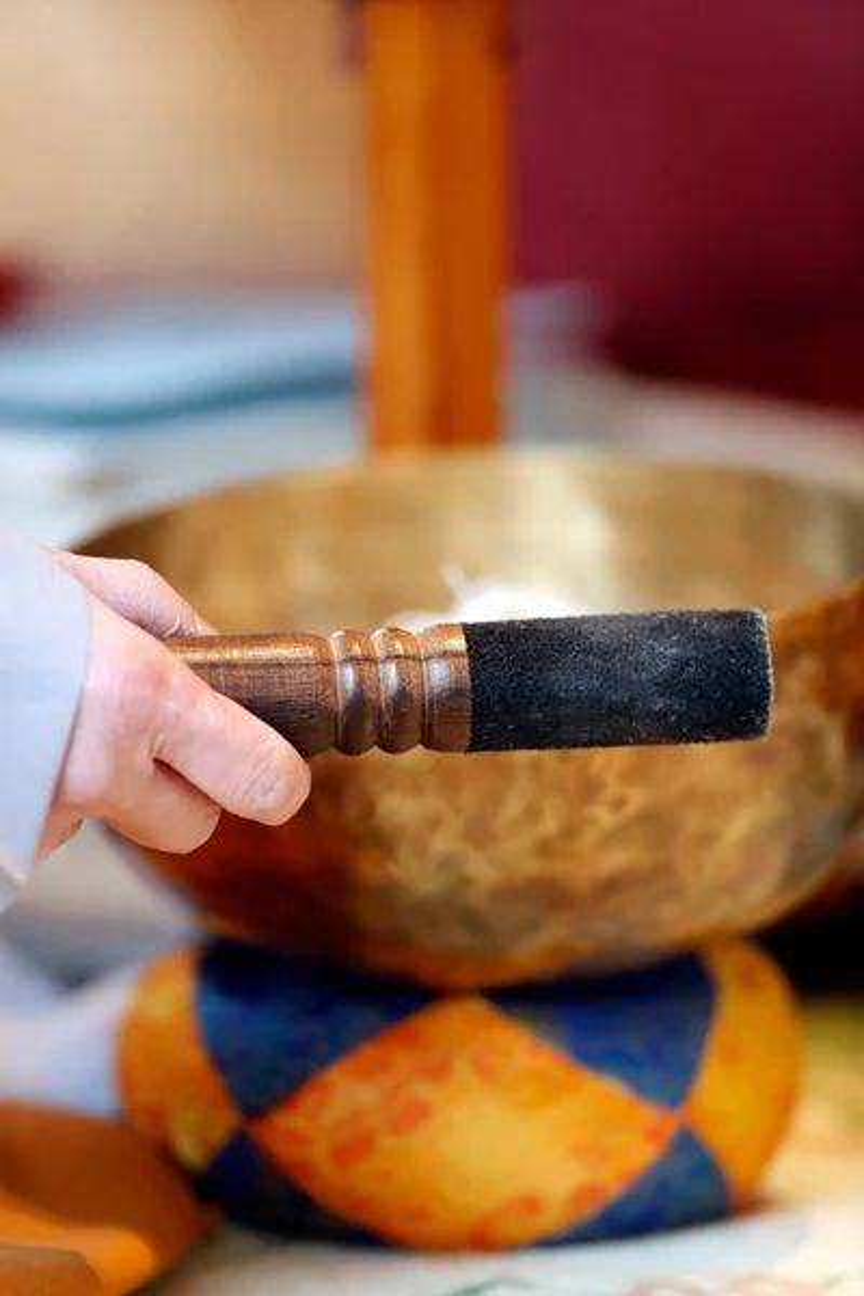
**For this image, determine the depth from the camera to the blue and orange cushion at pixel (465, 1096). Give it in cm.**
82.2 cm

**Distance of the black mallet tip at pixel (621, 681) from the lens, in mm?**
666 mm

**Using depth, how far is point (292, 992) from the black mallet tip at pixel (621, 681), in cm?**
24.8 cm

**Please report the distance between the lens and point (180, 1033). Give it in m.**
0.872 m

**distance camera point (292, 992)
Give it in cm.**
86.3 cm

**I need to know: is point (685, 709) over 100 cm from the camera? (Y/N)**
N

